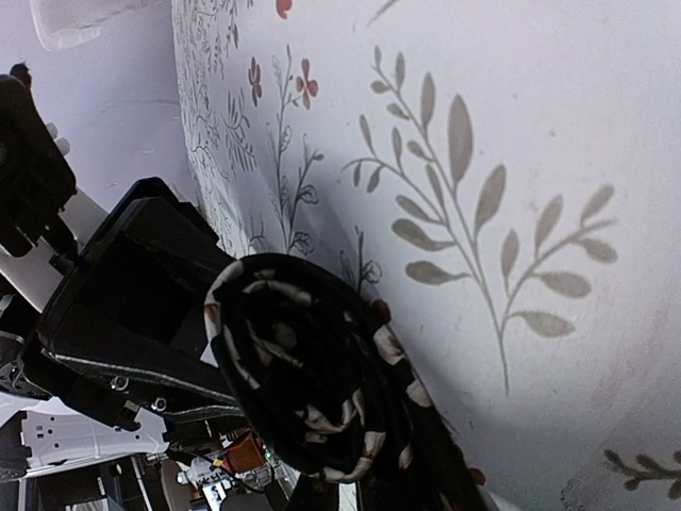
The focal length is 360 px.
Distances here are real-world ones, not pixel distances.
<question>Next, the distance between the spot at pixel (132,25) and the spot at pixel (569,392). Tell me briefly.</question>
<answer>Approximately 596mm.</answer>
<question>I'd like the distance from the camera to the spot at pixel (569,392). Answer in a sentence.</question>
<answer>It's about 37mm away.</answer>
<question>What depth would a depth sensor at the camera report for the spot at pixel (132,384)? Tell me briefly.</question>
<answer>Approximately 120mm.</answer>
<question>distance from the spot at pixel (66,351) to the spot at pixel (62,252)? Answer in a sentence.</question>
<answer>It comes to 53mm.</answer>
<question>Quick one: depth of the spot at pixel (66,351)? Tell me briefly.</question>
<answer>91mm from the camera.</answer>
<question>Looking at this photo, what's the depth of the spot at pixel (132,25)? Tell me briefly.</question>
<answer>Around 392mm.</answer>
